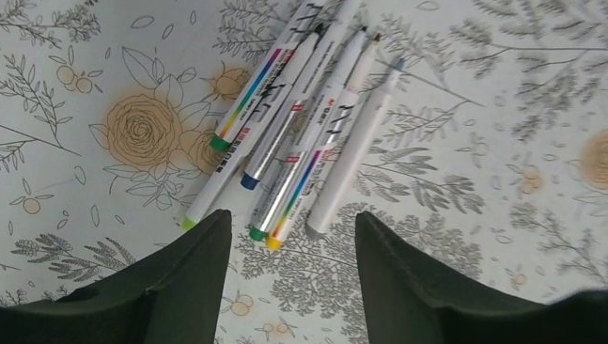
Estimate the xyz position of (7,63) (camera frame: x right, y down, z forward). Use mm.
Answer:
(-155, -57, 206)

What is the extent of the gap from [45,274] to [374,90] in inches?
8.61

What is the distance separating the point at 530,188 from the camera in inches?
9.83

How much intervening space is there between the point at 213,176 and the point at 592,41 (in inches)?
9.02

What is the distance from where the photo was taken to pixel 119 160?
8.81 inches

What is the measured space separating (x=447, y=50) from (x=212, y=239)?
0.18 metres

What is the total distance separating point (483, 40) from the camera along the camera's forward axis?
225mm

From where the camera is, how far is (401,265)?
0.302 feet

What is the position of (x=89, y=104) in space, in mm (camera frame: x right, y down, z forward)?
(-116, -36, 215)

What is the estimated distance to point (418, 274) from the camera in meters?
0.09

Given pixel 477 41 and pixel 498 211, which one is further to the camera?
pixel 498 211

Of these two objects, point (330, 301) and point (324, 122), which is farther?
point (330, 301)

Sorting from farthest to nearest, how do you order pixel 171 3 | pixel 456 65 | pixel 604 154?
pixel 604 154 > pixel 456 65 > pixel 171 3

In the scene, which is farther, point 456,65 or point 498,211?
point 498,211

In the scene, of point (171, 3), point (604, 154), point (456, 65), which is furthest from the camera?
point (604, 154)

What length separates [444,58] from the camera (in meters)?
0.23

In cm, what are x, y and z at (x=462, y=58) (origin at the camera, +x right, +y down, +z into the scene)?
(8.9, -6.4, 22.6)

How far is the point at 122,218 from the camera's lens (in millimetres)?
232

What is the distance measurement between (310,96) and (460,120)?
89 millimetres

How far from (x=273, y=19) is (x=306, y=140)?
6.7 centimetres

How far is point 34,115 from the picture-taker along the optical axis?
0.21m

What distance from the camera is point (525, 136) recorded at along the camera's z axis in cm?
24.1

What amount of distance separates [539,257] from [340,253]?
0.430 feet
